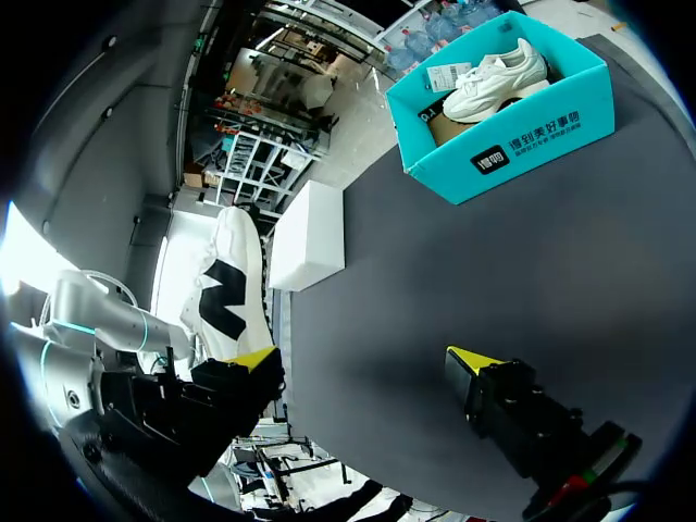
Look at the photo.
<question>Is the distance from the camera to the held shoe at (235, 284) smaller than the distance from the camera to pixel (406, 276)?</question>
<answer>Yes</answer>
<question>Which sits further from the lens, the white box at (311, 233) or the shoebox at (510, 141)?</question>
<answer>The white box</answer>
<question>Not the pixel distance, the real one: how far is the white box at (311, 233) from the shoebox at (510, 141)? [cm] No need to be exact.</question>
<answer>~58 centimetres</answer>
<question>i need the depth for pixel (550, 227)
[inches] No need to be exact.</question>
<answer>~11 inches</answer>
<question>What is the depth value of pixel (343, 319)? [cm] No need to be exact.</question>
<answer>~69 centimetres</answer>
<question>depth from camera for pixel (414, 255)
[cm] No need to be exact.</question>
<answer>~51 centimetres</answer>
